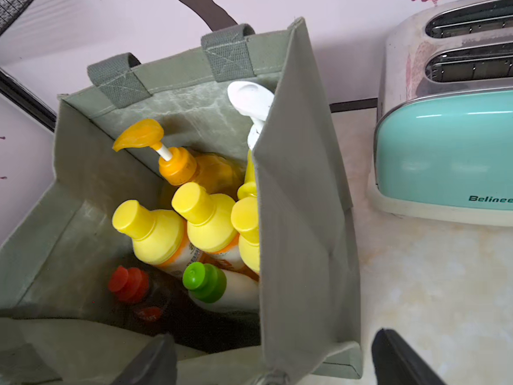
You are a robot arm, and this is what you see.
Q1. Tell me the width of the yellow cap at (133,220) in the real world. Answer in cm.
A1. Something like 3.6 centimeters.

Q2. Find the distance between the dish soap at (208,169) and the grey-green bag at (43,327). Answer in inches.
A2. Around 7.4 inches, point to point.

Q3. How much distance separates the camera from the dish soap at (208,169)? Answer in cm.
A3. It's about 32.7 centimeters away.

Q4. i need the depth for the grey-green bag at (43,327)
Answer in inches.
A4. Estimated at 8.8 inches.

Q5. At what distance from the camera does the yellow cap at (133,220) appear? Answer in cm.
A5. About 26.4 centimeters from the camera.

